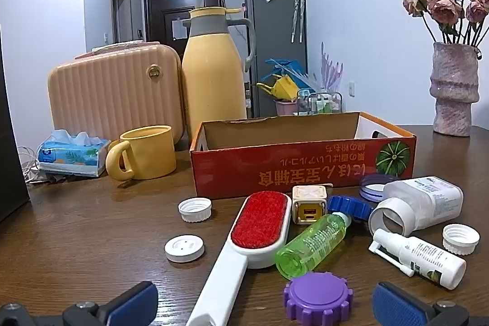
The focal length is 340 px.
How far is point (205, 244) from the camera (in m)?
0.359
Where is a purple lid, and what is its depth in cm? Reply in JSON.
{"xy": [316, 298], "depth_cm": 24.3}
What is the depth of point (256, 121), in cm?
64.7
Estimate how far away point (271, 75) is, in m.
2.942
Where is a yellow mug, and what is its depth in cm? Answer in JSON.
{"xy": [146, 149], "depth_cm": 54.0}
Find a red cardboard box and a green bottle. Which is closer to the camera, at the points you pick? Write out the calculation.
Red cardboard box: at (239, 158), depth ~ 44.0 cm
Green bottle: at (299, 258), depth ~ 27.8 cm
Depths: 27.8 < 44.0
Answer: green bottle
